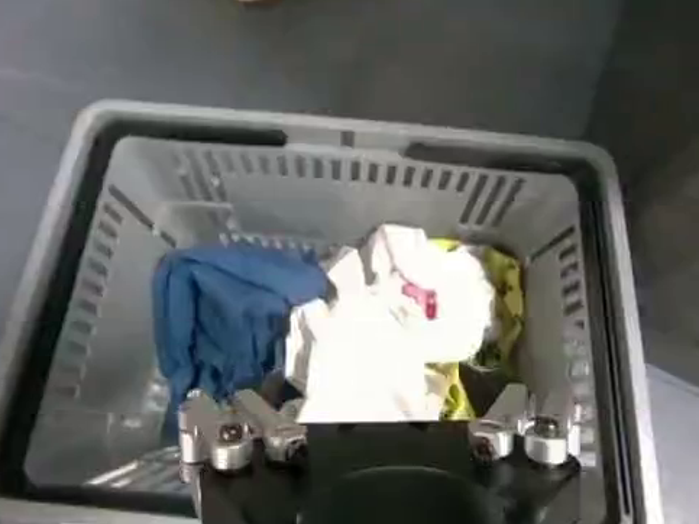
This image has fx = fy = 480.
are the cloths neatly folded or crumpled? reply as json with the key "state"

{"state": "crumpled"}

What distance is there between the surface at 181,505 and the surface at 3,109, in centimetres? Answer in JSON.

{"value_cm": 65}

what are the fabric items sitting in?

a grey plastic basket

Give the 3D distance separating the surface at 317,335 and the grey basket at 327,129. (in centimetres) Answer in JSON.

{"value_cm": 20}

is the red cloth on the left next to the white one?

the cloth to the left of the white one is actually blue, not red.

